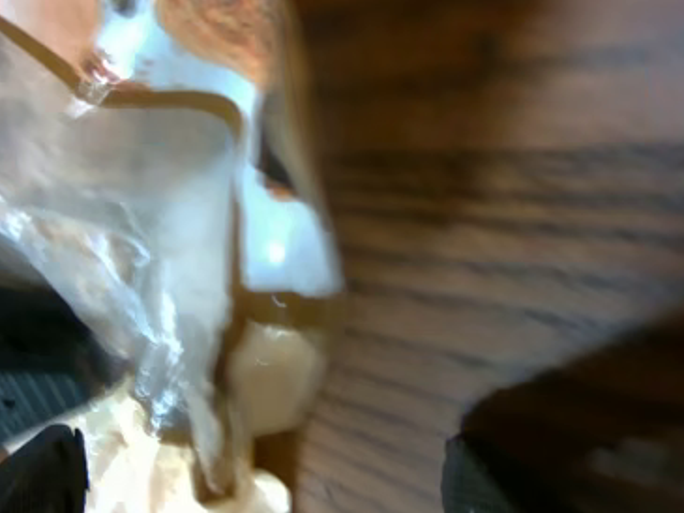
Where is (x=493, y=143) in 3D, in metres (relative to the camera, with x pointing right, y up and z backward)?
(0.019, 0.015, -0.080)

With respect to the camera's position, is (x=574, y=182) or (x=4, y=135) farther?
(x=4, y=135)

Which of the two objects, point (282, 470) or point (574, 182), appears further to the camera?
point (282, 470)

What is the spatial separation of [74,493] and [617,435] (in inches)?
2.92

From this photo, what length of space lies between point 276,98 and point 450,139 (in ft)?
0.090

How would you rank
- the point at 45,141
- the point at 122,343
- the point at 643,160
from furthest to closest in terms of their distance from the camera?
the point at 122,343 > the point at 45,141 > the point at 643,160

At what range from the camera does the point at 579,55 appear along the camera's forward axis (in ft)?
0.230

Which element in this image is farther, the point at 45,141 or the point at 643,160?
the point at 45,141

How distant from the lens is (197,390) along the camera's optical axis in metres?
0.115

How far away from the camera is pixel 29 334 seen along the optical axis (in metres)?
0.127

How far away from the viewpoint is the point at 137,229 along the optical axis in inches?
3.94

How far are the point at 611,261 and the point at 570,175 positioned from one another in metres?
0.012

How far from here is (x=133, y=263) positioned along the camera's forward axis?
10.5cm

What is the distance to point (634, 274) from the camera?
76mm

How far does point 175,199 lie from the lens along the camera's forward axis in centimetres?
9.7

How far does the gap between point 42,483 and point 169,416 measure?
0.170ft

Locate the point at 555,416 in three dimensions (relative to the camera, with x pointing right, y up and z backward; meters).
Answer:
(0.030, -0.022, -0.089)

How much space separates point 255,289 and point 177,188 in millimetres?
22

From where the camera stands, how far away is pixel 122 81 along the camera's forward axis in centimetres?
8.9

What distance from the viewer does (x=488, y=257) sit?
8.6cm

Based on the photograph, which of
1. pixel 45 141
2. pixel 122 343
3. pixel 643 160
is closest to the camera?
pixel 643 160

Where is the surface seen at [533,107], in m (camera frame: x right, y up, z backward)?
(0.023, 0.018, -0.075)
